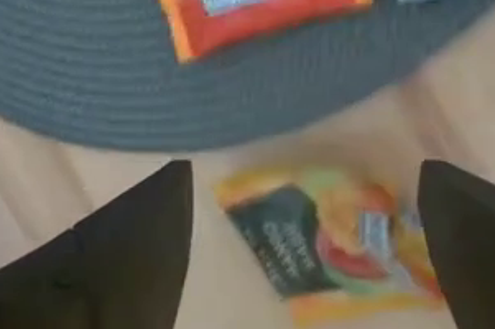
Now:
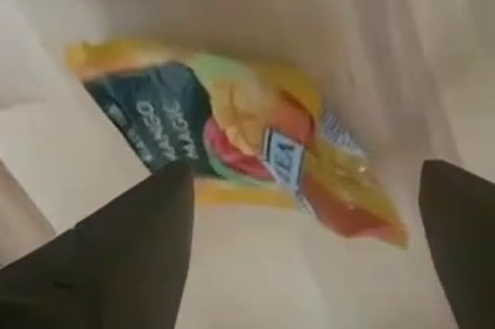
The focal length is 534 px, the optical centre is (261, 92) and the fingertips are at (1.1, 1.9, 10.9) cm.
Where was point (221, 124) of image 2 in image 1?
[327, 229]
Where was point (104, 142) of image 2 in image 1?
[250, 285]
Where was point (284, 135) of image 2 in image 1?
[372, 211]
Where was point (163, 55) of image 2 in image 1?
[280, 178]
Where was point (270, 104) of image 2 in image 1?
[360, 195]
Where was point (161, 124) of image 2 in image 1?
[283, 240]
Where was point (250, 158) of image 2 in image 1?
[358, 257]
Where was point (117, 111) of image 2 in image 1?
[250, 233]
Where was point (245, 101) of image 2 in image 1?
[342, 198]
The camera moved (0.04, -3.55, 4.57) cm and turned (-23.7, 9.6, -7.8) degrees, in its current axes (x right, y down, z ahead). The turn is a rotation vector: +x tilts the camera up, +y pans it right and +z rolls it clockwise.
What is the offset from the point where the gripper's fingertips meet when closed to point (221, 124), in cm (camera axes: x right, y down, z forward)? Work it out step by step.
In image 1: (327, 229)
Lens distortion: small
Corrected for the turn = (327, 229) rotated by (23.7, -9.6, 7.8) degrees = (232, 6)
Parallax in y = 6 − 124 = -118 px
Pixels from centre = 6 − 92 = -86 px
Depth = (focal length × move down − pixels from centre × move ahead) ÷ parallax = (534 × (-3.55) − (-86) × 4.57) ÷ (-118) = (-1895.7 − (-393.02)) ÷ (-118) = -1502.68 ÷ (-118) = 12.7 cm
Right of the camera = (x − centre x) × depth ÷ focal length = (221 − 261) × 12.7 ÷ 534 = -1.0 cm
Down from the camera = (y − centre y) × depth ÷ focal length = (124 − 92) × 12.7 ÷ 534 = 0.8 cm
Offset = (right, down, depth) − fingertips = (-1.0, 0.8, 12.7) − (1.1, 1.9, 10.9) = (-2.1, -1.1, 1.8) cm
Between the fingers? no
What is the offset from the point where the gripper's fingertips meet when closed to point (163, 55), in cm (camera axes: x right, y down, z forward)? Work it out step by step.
In image 1: (280, 178)
Lens distortion: small
Corrected for the turn = (280, 178) rotated by (23.7, -9.6, 7.8) degrees = (192, -51)
Parallax in y = -51 − 55 = -106 px
Pixels from centre = -51 − 92 = -143 px
Depth = (focal length × move down − pixels from centre × move ahead) ÷ parallax = (534 × (-3.55) − (-143) × 4.57) ÷ (-106) = (-1895.7 − (-653.51)) ÷ (-106) = -1242.19 ÷ (-106) = 11.7 cm
Right of the camera = (x − centre x) × depth ÷ focal length = (163 − 261) × 11.7 ÷ 534 = -2.1 cm
Down from the camera = (y − centre y) × depth ÷ focal length = (55 − 92) × 11.7 ÷ 534 = -0.8 cm
Offset = (right, down, depth) − fingertips = (-2.1, -0.8, 11.7) − (1.1, 1.9, 10.9) = (-3.2, -2.7, 0.8) cm
Between the fingers? no
